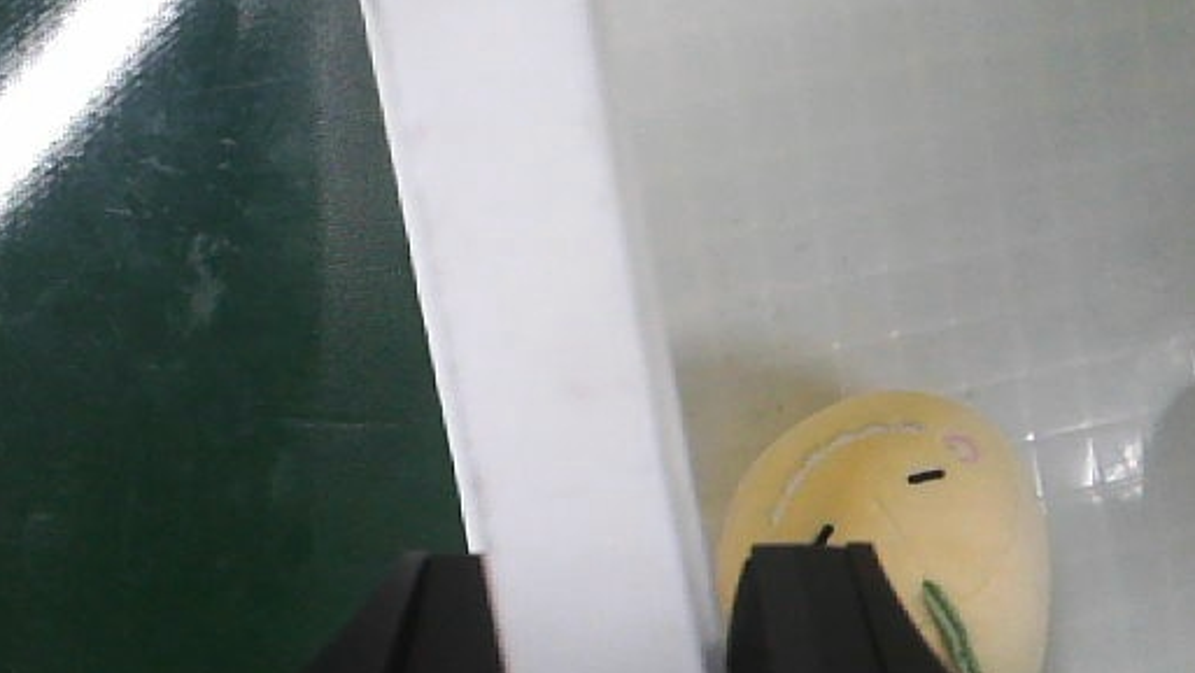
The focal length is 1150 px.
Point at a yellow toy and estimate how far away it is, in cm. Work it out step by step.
Location: (921, 527)
Edge pixels: (748, 469), (1049, 594)
Span in pixels = √((1049 − 748)² + (594 − 469)²) = 326 px
Physical span ≈ 7.5 cm
Depth = focal length × physical span / span in pixels = 1150 × 7.5 / 326 = 26.5 cm
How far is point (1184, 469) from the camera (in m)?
0.34
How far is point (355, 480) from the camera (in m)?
0.31
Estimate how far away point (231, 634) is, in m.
0.30
